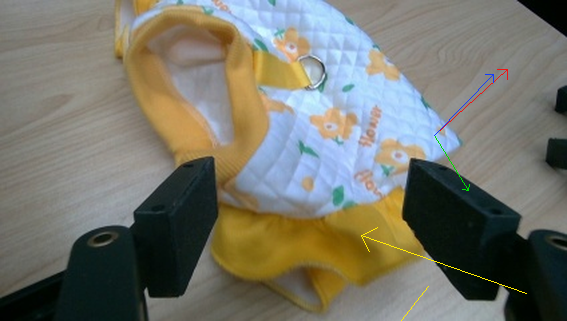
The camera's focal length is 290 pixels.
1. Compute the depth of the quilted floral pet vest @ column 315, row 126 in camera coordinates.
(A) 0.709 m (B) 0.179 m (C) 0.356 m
B
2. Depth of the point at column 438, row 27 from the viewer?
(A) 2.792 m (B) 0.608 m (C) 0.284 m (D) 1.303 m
C
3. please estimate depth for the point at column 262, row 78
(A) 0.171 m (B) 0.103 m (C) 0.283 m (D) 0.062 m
A
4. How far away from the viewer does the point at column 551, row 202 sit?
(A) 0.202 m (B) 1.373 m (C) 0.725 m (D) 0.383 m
A
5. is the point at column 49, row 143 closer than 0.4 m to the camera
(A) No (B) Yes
B
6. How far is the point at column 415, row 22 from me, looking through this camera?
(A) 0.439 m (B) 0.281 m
B
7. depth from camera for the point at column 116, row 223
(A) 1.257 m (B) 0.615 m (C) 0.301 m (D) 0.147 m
D
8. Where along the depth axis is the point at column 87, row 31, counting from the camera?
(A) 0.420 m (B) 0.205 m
B
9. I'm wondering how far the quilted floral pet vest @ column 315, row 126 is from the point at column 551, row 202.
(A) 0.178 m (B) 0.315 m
A
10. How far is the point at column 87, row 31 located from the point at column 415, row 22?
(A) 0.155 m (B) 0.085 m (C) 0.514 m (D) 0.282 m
D
